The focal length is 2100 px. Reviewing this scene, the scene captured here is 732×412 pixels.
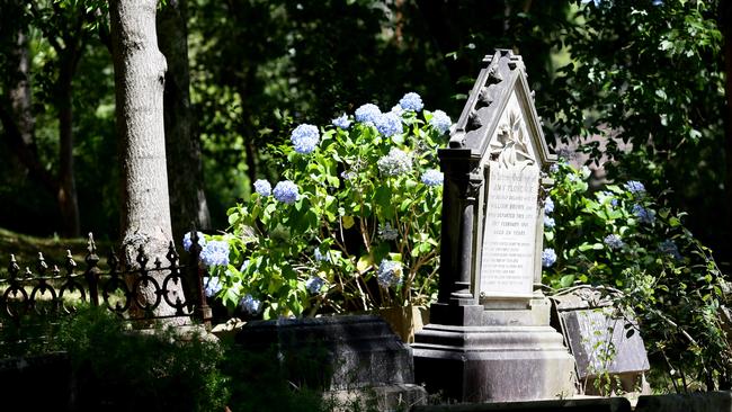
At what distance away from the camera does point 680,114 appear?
87.8 ft

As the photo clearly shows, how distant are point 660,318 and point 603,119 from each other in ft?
38.2

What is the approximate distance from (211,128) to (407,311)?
23502mm

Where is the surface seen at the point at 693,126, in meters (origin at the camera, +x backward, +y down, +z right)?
(-31.32, -1.19, 4.89)

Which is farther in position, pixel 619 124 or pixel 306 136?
pixel 619 124

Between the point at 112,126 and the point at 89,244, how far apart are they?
32.5m

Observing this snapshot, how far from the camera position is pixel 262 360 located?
12.6 meters

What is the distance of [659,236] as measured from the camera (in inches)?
902

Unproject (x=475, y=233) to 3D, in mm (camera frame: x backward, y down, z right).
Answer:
(-17292, 228, 906)

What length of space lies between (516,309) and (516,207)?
878 mm

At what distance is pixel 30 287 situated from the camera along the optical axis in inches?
1079

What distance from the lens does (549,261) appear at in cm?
2006

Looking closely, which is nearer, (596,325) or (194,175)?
(596,325)

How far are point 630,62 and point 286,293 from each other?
11.6 metres

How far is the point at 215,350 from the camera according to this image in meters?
12.4

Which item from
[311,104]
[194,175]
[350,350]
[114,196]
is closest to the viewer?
[350,350]

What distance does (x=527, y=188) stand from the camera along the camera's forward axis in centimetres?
1816

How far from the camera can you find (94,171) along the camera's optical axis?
4867 cm

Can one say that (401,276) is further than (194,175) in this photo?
No

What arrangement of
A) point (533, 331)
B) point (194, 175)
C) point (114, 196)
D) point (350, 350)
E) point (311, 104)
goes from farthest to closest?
point (114, 196), point (311, 104), point (194, 175), point (533, 331), point (350, 350)

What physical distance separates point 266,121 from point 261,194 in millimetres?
8022

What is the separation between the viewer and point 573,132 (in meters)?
27.4

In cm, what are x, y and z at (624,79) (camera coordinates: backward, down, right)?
(-2717, -164, 335)
